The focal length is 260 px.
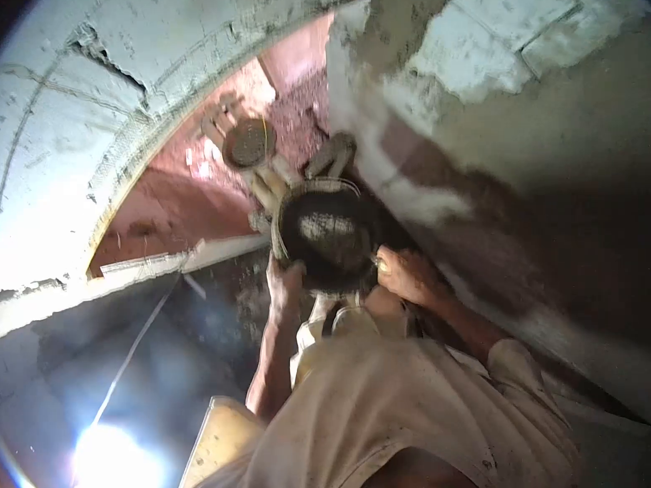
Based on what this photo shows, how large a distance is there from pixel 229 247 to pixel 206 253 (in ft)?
0.53

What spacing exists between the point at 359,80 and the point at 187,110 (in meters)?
0.66

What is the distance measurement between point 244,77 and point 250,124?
2.08m

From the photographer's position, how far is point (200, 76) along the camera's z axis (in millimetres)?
350

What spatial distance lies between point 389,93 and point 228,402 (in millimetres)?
896

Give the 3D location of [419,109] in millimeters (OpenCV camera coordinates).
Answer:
(275, -410, 661)

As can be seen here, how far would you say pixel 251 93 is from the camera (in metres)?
2.63

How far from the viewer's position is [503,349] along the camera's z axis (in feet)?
0.93

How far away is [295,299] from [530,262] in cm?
80.5

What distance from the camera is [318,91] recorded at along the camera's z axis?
269.0cm

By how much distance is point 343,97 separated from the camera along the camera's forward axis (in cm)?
107.0

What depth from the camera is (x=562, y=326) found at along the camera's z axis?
733 mm

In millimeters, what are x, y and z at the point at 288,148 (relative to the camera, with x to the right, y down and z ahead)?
(-417, -1035, 2655)

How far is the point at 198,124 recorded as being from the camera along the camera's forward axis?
135.9cm

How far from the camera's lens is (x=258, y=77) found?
247.8 centimetres

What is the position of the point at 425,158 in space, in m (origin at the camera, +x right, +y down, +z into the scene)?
(0.385, -0.337, 0.912)

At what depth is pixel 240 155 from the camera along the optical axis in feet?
3.98
